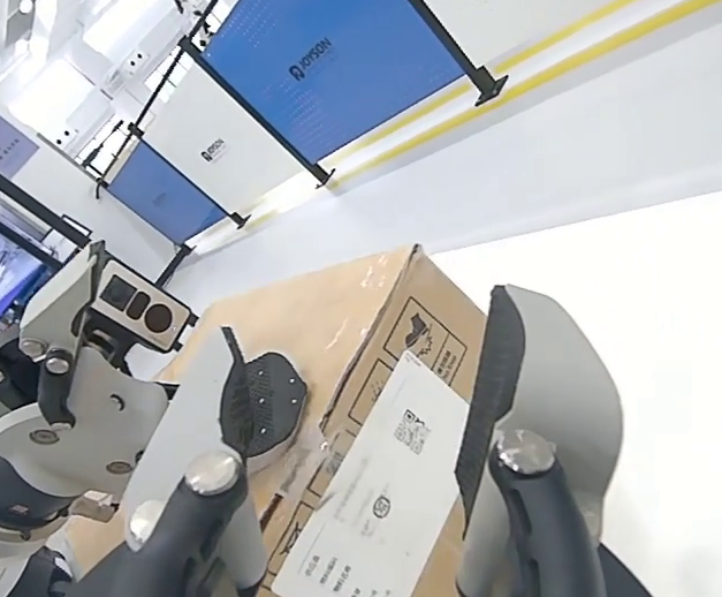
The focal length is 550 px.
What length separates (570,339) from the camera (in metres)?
0.093

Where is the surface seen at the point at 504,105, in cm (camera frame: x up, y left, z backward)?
(78.2, -58.7, -232.1)

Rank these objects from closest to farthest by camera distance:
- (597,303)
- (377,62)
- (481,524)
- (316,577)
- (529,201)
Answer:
(481,524)
(316,577)
(597,303)
(529,201)
(377,62)

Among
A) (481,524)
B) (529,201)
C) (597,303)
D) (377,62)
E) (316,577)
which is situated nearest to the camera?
(481,524)

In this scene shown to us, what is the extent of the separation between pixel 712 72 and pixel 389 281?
1.642 m

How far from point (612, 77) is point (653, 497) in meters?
1.881

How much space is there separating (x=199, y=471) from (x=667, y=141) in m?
1.647

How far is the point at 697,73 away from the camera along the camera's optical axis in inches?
59.92

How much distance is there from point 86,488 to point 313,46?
9.344ft

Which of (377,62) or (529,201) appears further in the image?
(377,62)

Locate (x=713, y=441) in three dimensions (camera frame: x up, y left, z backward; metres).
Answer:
(-0.078, -0.184, -0.282)

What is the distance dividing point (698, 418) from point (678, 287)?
3.80 inches

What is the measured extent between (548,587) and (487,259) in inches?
19.56

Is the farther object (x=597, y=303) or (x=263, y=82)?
(x=263, y=82)

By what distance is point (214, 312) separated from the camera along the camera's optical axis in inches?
20.21

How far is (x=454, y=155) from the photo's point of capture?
2381 millimetres

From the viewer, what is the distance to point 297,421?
0.266 meters

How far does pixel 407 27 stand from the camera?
248.8 cm

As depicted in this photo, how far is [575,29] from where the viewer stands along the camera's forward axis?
85.86 inches

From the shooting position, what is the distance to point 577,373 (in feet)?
0.293

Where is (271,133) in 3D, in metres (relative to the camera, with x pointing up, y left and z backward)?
(0.948, 0.569, -3.371)

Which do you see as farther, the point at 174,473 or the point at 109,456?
the point at 109,456

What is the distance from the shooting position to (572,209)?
1547 mm
